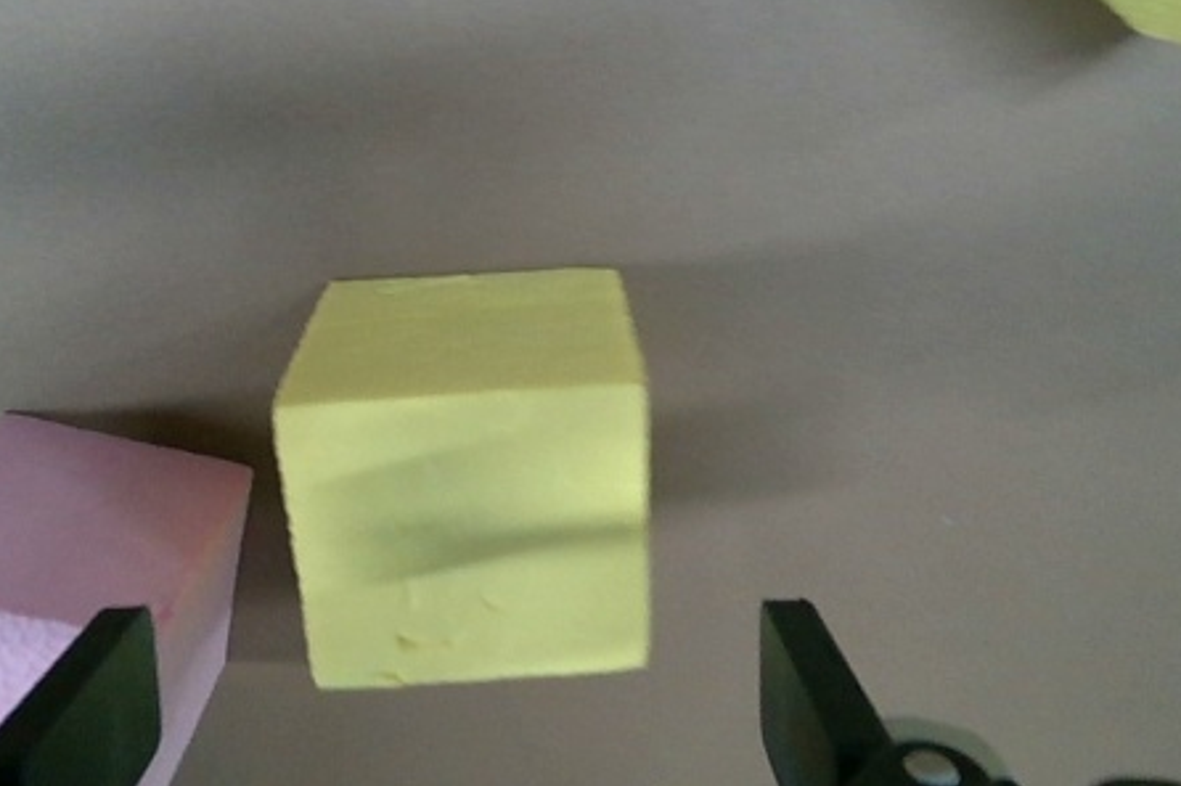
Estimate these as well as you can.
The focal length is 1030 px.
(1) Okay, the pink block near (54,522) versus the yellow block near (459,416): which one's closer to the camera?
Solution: the yellow block
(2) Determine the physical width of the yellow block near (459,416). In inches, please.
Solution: 2.4 inches
